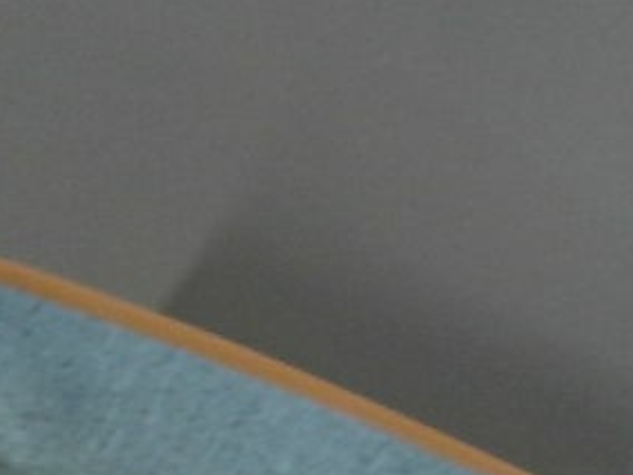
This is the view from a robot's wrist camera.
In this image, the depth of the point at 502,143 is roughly 26.0 cm.
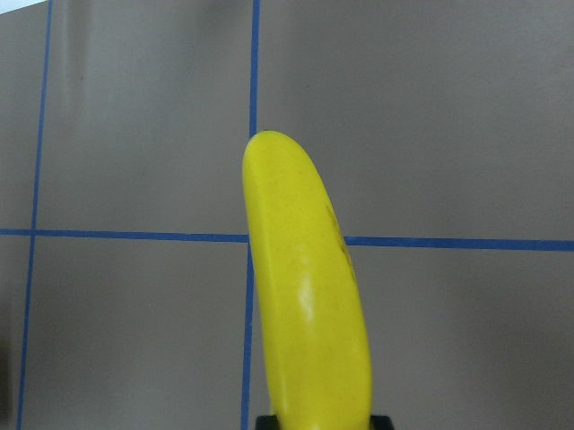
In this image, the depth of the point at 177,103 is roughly 57.7 cm.
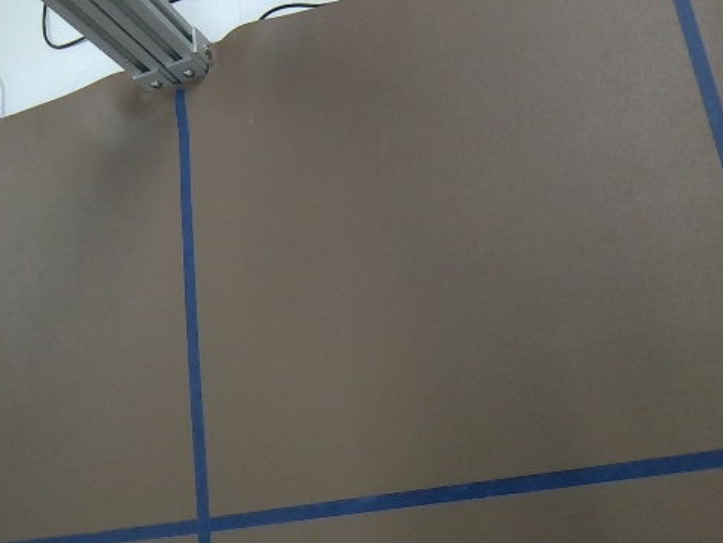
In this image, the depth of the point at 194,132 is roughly 59.3 cm.
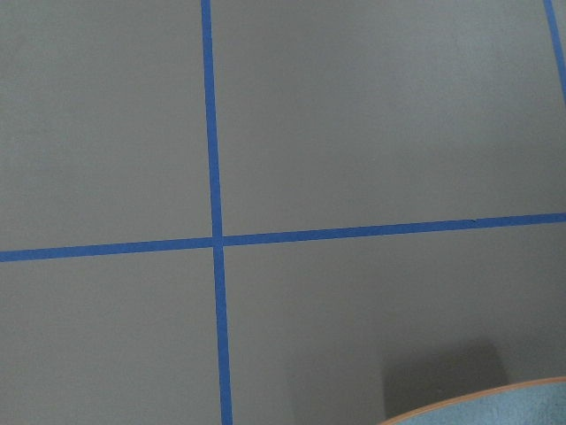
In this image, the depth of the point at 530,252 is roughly 43.1 cm.
